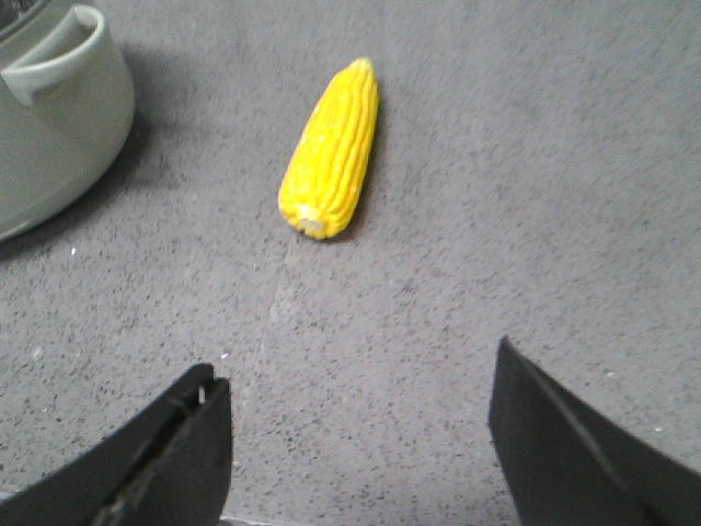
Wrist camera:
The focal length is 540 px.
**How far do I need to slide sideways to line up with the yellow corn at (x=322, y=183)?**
left by 20mm

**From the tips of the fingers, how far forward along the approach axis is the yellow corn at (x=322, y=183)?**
236mm

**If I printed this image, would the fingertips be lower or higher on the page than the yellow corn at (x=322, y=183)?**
lower

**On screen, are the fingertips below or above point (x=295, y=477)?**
above

